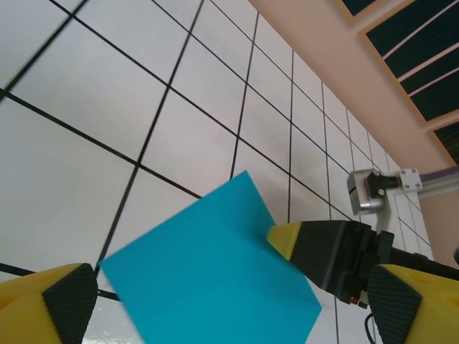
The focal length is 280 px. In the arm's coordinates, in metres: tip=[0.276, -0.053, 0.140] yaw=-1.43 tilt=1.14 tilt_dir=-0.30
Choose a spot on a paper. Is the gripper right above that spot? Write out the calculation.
Paper: at (203, 279)
Going straight down, the gripper lands at: (90, 301)
Error right in the picture ≈ 0.089 m
Error up in the picture ≈ 0.022 m
Picture right, in the arm's axes = (cos(yaw), sin(yaw)) = (cos(-1.43), sin(-1.43)) = (0.140, -0.990)
Picture up, in the arm's axes = (-sin(yaw), cos(yaw)) = (0.990, 0.140)
Move = error right × picture right + error up × picture up = 0.089 × (0.140, -0.990) + 0.022 × (0.990, 0.140) = (0.034, -0.085) m
New position = tip + move = (0.276, -0.053) + (0.034, -0.085) = (0.310, -0.138) m
Distance to move = √(0.034² + (-0.085)²) = 0.092 m
Lined up (within 0.02 m)? 0.092 ≥ 0.02, so no
